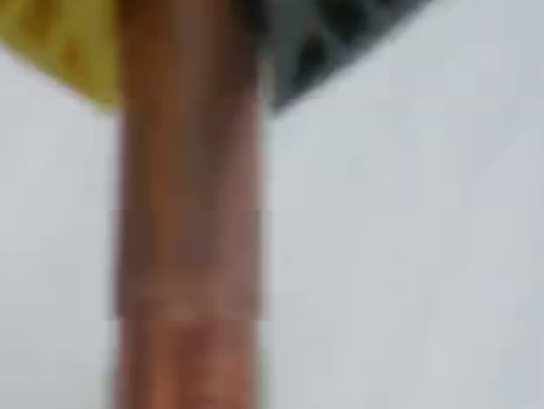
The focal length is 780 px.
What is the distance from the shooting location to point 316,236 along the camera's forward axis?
0.705 ft

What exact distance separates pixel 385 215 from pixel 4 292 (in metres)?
0.11

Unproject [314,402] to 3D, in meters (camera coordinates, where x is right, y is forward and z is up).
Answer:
(0.013, 0.234, -0.060)

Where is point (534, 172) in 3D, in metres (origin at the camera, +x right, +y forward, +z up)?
(0.069, 0.213, 0.008)

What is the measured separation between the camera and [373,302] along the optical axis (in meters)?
0.22

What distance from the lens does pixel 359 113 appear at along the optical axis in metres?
0.20

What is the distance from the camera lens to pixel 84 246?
211 millimetres

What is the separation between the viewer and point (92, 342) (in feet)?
0.72

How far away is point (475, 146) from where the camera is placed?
21.0 centimetres

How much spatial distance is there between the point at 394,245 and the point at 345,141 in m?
0.03

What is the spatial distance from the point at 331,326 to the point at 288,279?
20 millimetres

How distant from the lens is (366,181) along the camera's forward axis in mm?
211

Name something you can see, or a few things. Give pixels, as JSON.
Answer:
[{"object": "copper bolt", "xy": [186, 371]}]

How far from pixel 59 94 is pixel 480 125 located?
10.8 centimetres

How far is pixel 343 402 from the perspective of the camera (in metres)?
0.23
